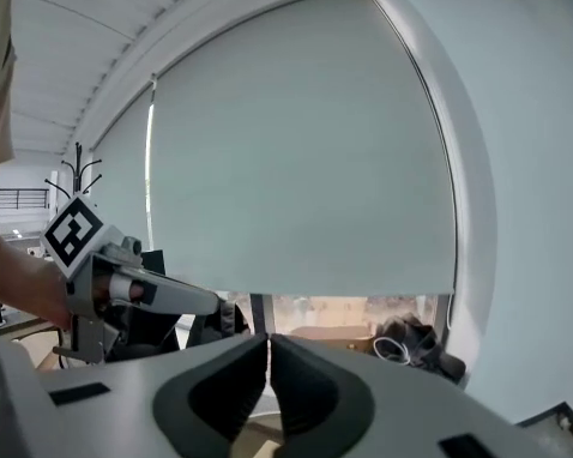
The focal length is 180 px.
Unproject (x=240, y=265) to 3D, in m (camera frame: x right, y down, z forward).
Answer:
(-0.222, 0.176, 0.843)

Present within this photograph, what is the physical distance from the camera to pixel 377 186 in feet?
2.173

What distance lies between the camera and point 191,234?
952mm

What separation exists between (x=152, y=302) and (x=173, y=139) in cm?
127.5

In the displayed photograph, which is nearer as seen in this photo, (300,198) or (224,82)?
(300,198)

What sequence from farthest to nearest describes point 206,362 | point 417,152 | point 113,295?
point 417,152, point 113,295, point 206,362

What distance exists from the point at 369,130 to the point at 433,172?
296 mm

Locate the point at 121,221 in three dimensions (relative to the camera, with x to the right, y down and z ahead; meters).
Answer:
(-1.467, -0.097, 1.264)

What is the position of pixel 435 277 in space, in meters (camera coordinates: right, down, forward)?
(0.577, 0.175, 0.583)

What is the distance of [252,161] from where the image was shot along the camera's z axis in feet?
2.706

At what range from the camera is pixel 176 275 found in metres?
1.001

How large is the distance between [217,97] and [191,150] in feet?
1.145

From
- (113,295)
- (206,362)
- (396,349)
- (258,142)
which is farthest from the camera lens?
(258,142)

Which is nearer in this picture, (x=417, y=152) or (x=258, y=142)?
(x=417, y=152)

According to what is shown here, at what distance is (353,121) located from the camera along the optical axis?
68.6 cm

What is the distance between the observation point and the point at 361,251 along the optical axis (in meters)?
0.676

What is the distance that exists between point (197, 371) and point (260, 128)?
0.933m

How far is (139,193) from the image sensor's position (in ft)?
3.782

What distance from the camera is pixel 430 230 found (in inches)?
23.55

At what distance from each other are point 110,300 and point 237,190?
0.780 meters

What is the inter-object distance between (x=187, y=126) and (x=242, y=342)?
1.281m

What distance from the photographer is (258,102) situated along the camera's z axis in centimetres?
81.7

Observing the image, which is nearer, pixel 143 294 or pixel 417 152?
pixel 143 294
